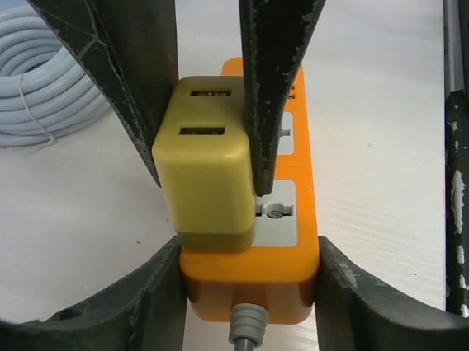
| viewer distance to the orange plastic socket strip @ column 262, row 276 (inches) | 4.5 |
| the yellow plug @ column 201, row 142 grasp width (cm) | 2.4 |
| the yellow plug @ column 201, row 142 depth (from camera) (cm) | 9.3 |
